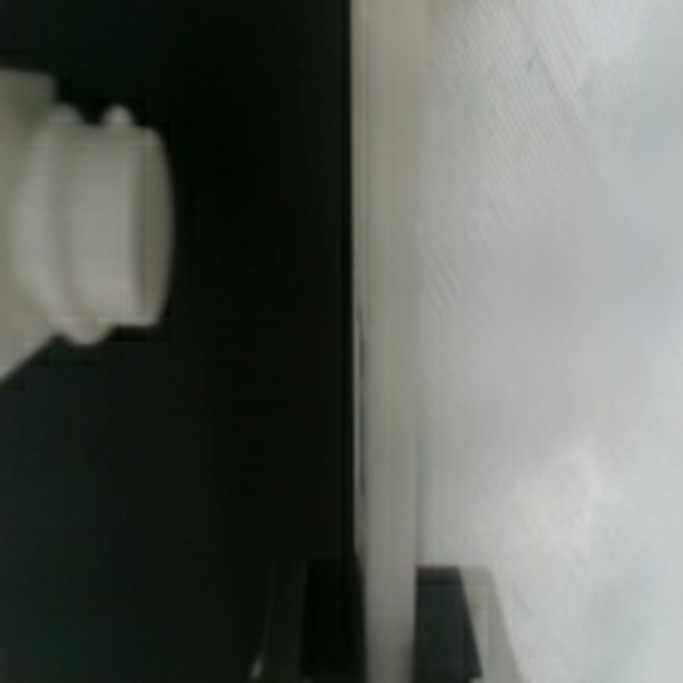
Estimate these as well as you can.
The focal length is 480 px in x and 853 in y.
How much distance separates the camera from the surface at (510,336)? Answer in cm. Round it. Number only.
11
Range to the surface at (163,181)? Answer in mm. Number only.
90
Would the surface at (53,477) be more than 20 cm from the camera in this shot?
Nope
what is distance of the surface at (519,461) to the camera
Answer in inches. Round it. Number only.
5
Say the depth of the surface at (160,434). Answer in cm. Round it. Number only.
11
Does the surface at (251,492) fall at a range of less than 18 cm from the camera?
Yep
